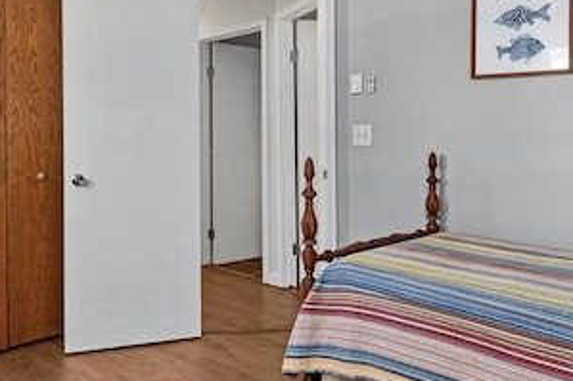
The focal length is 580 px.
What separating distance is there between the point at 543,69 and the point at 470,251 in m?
0.96

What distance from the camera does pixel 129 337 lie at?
10.6 ft

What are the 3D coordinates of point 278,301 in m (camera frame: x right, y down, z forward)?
(-0.08, 0.77, 4.22)

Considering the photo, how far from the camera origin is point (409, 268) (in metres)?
2.24

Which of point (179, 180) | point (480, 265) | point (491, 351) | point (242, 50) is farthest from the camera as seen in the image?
point (242, 50)

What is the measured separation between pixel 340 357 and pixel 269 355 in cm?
104

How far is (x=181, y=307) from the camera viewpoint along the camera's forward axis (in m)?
3.36

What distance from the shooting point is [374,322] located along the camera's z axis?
85.1 inches

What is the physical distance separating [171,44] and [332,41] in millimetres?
976

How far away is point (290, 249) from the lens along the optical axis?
180 inches

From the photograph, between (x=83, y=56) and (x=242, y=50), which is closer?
(x=83, y=56)

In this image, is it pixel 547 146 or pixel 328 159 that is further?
pixel 328 159

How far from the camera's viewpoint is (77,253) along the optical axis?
304 centimetres

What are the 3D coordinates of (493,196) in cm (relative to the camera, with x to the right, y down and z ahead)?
(97, 1, 305)

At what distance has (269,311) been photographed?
3.98 metres

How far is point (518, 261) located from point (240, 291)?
242 cm

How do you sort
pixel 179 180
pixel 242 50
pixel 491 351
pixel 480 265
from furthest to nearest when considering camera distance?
1. pixel 242 50
2. pixel 179 180
3. pixel 480 265
4. pixel 491 351

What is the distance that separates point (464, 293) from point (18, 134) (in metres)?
2.30

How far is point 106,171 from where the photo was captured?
3.07 m

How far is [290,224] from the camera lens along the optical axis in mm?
4533

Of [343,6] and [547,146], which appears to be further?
[343,6]

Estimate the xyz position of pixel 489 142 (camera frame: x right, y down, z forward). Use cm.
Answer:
(96, -25, 305)

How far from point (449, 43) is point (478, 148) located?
0.56 m
